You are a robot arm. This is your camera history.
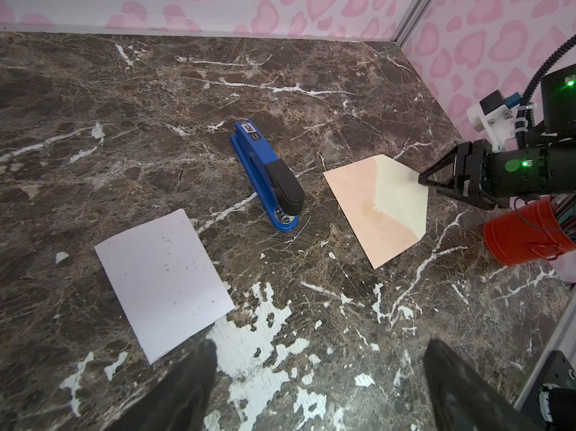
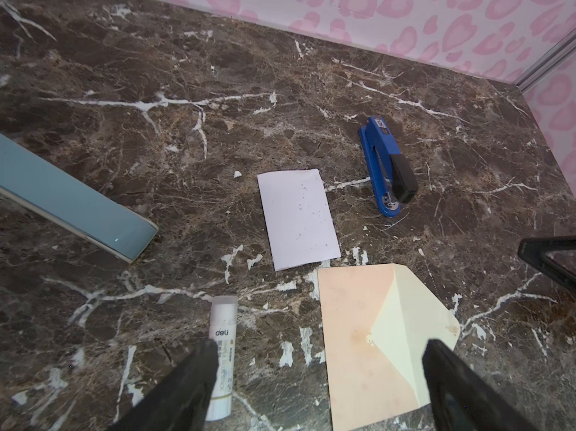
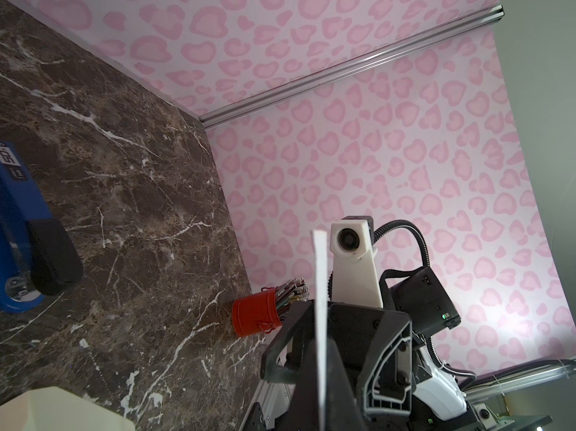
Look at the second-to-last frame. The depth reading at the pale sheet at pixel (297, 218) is 31cm.
